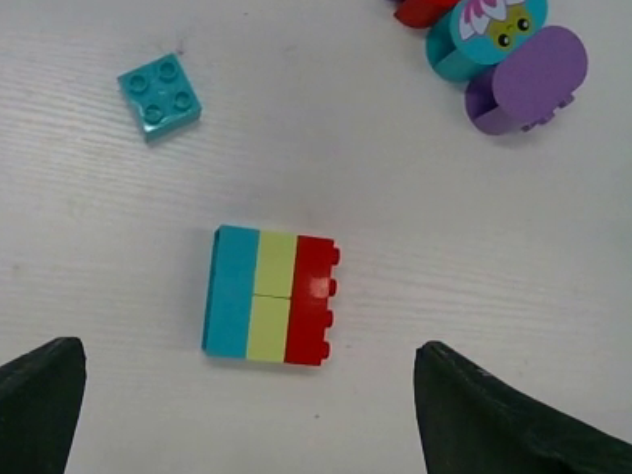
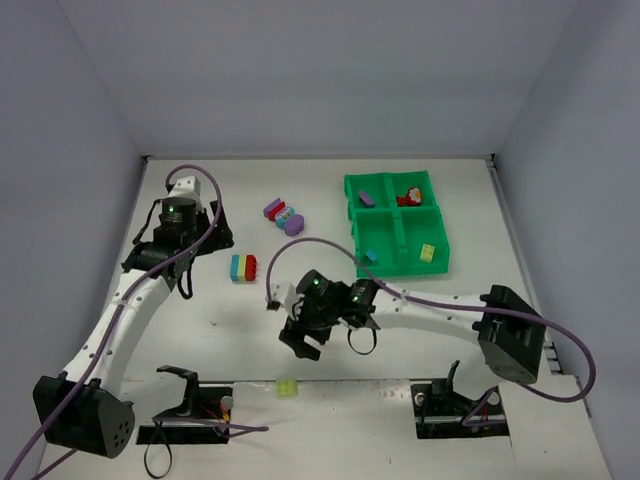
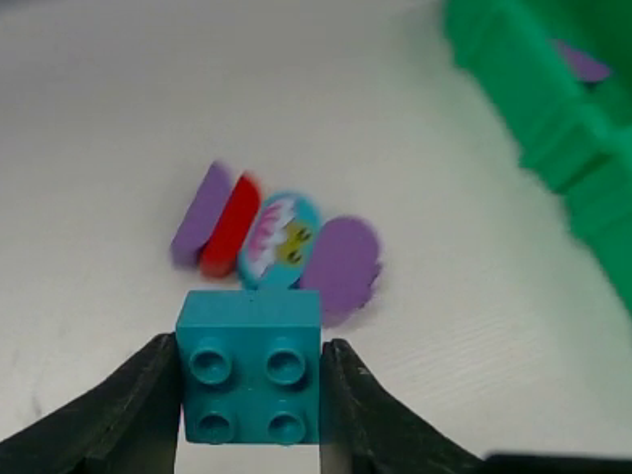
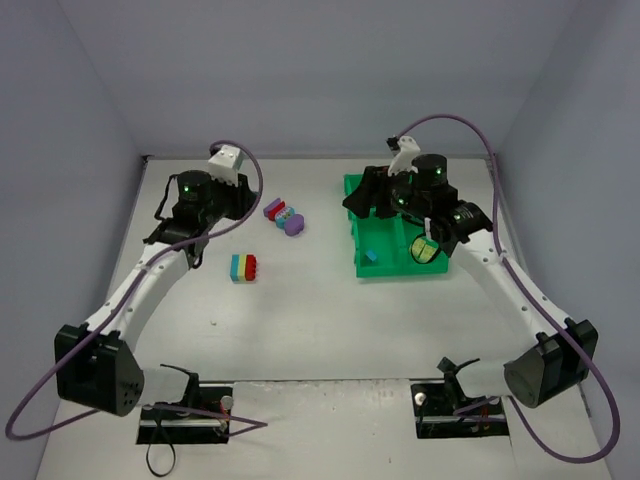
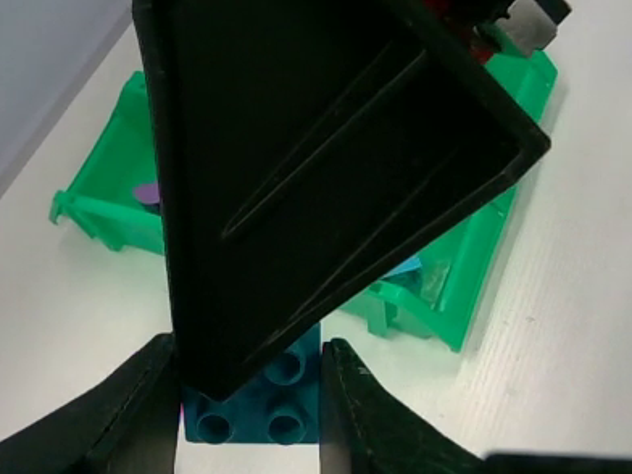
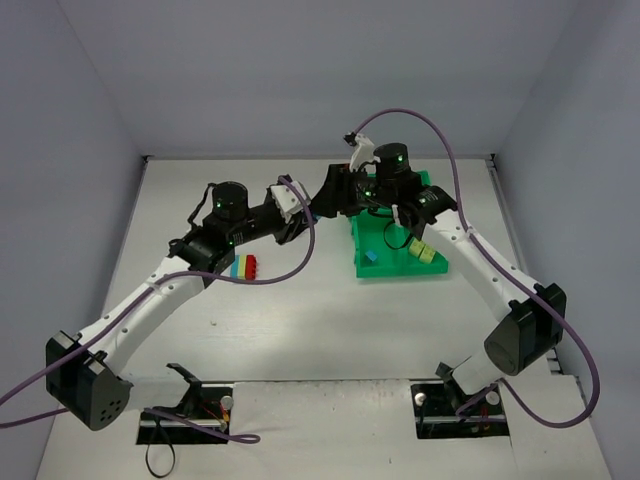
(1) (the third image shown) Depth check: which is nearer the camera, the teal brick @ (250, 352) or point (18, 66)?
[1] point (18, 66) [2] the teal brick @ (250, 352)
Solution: 2
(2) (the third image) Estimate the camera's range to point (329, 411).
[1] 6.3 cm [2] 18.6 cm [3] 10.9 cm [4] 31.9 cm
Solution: 3
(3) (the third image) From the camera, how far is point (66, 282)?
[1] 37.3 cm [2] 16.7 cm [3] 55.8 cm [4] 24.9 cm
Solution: 1
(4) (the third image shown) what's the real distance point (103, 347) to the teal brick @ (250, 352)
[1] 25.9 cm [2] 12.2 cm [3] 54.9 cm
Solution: 1
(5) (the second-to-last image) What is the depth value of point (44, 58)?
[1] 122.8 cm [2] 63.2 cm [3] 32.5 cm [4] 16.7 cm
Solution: 2
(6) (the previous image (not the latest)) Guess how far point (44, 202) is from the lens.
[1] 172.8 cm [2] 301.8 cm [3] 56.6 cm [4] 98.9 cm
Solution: 3
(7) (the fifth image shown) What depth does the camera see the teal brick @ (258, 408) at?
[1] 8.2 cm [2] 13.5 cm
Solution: 2
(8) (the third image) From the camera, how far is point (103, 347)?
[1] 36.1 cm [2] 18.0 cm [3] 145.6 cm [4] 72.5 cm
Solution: 1
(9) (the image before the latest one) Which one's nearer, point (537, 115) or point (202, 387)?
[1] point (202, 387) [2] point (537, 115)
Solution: 1
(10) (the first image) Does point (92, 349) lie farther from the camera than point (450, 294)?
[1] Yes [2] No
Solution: 2
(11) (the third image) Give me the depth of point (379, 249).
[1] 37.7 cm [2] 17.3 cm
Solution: 1
